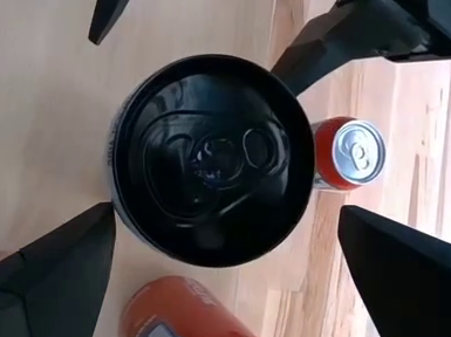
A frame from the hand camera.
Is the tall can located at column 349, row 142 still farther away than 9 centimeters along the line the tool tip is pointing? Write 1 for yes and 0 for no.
1
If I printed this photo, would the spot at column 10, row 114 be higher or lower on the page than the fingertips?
higher
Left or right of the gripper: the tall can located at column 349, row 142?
right
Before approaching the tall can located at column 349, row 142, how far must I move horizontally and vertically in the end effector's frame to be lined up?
right 11.3 centimeters, then down 4.7 centimeters
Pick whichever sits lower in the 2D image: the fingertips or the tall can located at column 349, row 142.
the fingertips
